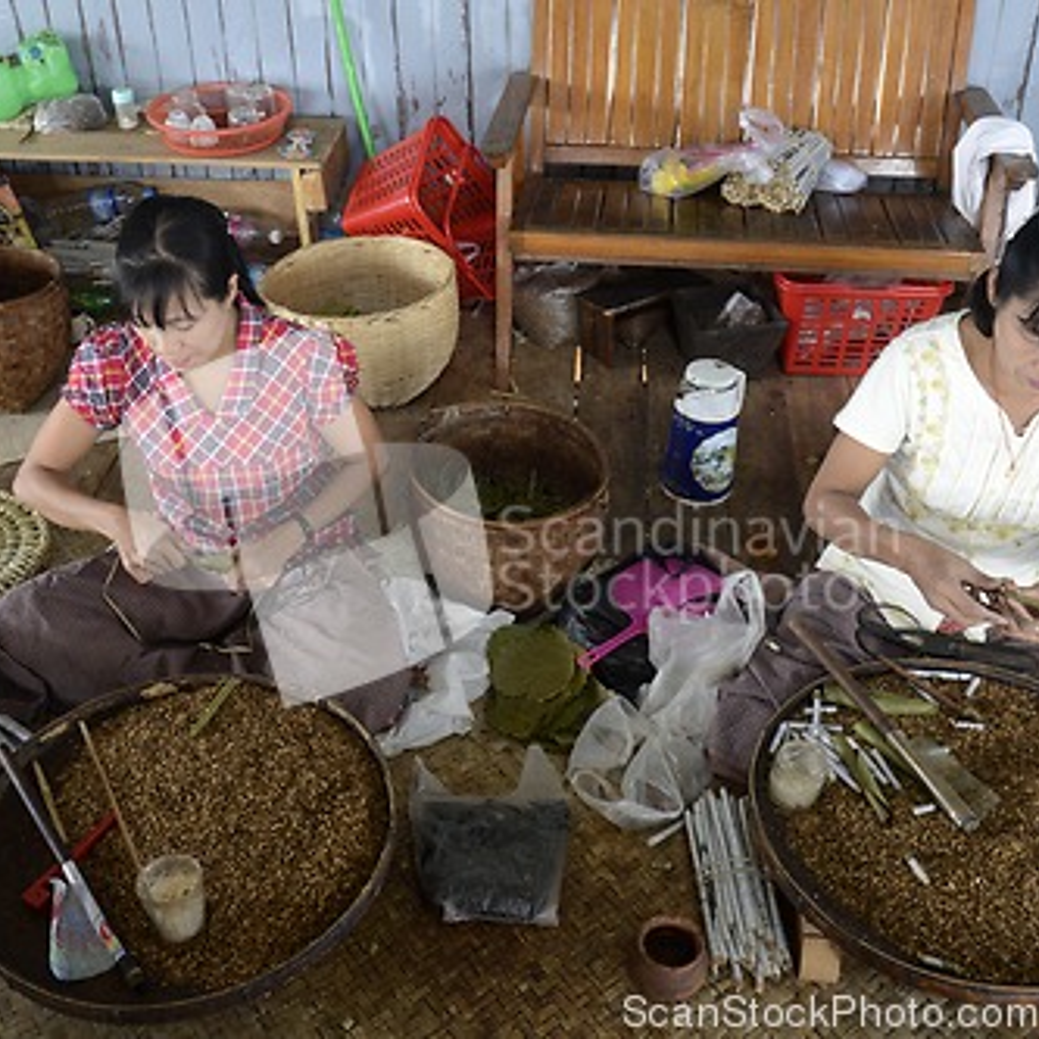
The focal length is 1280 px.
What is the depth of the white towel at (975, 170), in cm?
352.0
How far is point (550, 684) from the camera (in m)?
2.598
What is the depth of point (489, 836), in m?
2.256
